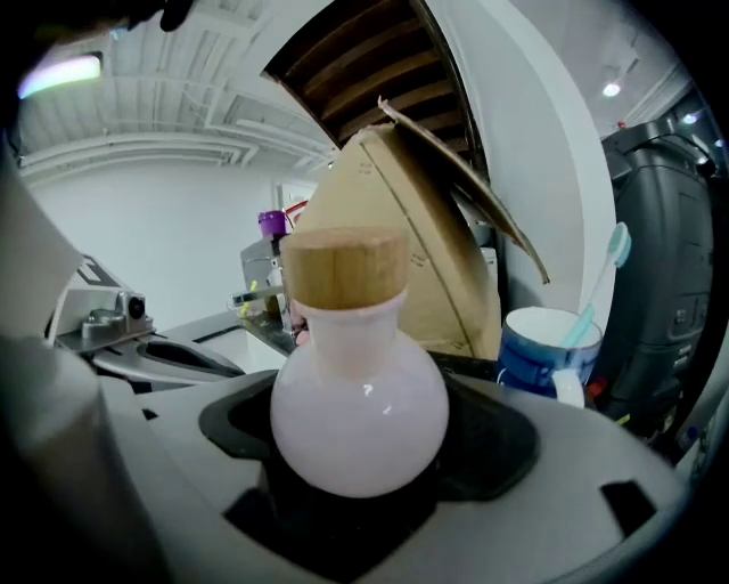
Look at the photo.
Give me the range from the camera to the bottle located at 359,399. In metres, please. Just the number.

0.066

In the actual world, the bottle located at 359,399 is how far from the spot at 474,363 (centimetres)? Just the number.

20.4

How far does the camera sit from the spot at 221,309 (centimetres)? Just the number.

177.0

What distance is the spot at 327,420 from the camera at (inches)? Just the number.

2.5

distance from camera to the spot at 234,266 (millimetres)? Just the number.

1908

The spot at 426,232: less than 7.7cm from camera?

no

